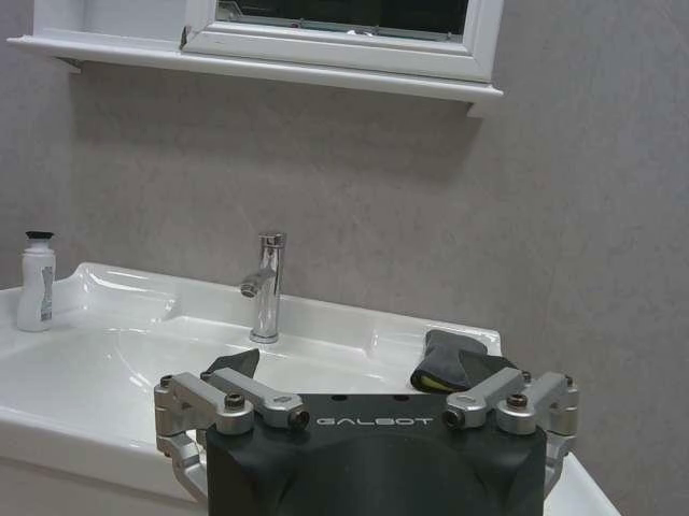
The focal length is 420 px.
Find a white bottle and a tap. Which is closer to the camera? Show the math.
White bottle: at (34, 312), depth ≈ 60.9 cm
Tap: at (273, 242), depth ≈ 68.3 cm
Depths: 60.9 < 68.3
Closer to the camera: white bottle
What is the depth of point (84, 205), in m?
0.827
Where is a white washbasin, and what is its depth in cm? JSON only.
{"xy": [78, 381], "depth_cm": 59.3}
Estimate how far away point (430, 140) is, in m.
0.729
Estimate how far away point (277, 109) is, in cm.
75.7
